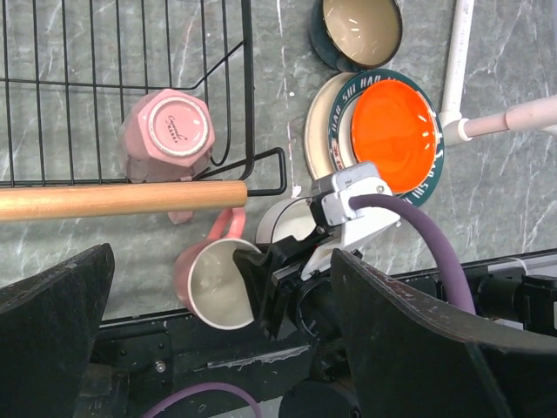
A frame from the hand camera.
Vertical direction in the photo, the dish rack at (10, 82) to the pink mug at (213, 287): down.
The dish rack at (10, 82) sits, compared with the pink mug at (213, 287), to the left in the photo.
